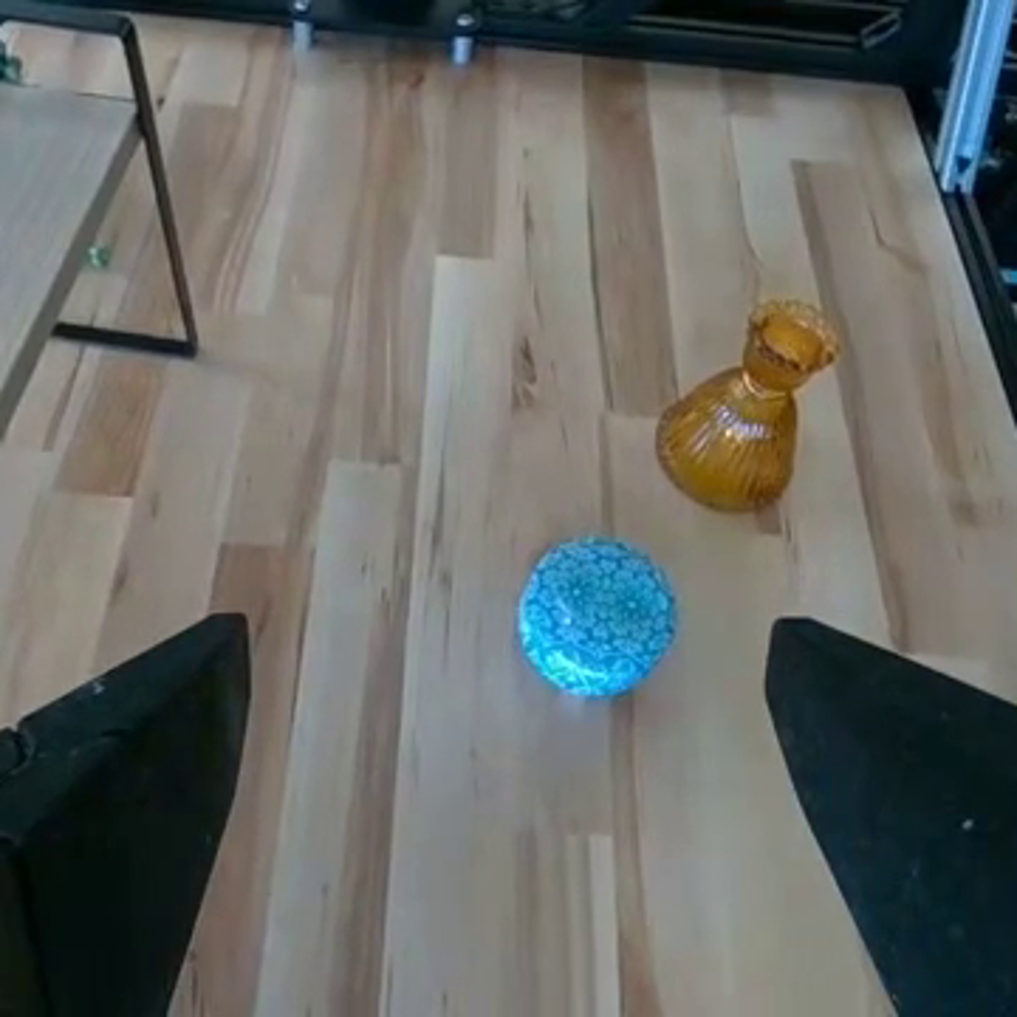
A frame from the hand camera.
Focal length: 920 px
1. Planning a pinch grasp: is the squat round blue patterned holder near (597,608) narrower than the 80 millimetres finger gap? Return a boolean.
true
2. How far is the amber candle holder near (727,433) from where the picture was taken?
438 millimetres
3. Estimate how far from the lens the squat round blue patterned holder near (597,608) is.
375 millimetres
